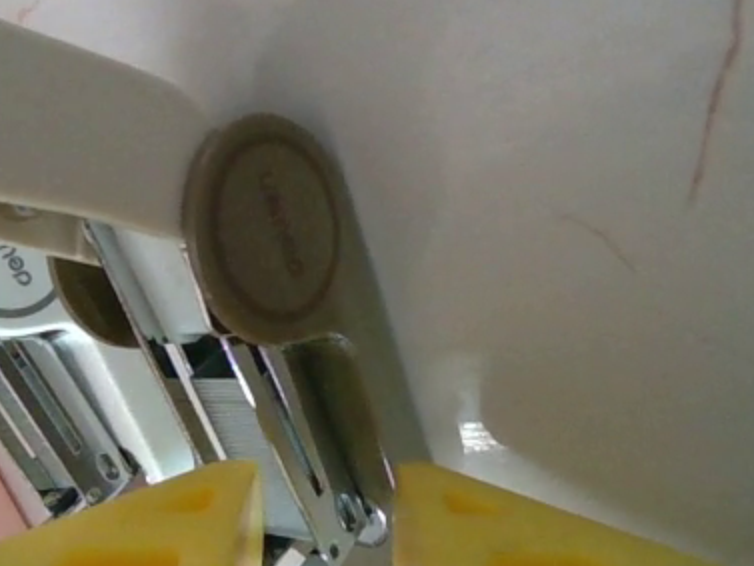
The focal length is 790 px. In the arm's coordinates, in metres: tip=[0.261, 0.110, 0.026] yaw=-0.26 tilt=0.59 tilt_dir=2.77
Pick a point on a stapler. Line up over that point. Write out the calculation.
Stapler: pixel (191, 255)
Where the gripper would land: (331, 494)
Offset right in the image ≈ -0.010 m
Offset up in the image ≈ 0.034 m
Image right, in the arm's axes = (cos(yaw), sin(yaw)) = (cos(-0.26), sin(-0.26)) = (0.966, -0.257)
Image up, in the arm's axes = (-sin(yaw), cos(yaw)) = (0.257, 0.966)
Move = offset right · image right + offset up · image up = -0.010 · (0.966, -0.257) + 0.034 · (0.257, 0.966) = (-0.001, 0.035) m
New position = tip + move = (0.261, 0.110) + (-0.001, 0.035) = (0.260, 0.145) m
Length of the move = √((-0.001)² + 0.035²) = 0.035 m
Lined up before the move (within 0.02 m)? 0.035 ≥ 0.02, so no
